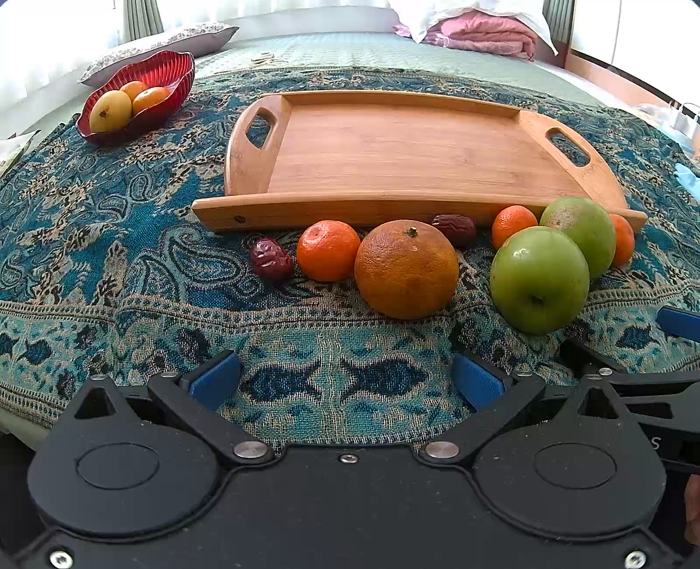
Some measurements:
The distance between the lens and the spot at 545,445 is 54 millimetres.
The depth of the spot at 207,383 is 103 millimetres.
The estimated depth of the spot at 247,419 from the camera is 126 millimetres.
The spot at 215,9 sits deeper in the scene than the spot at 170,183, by 895 millimetres.
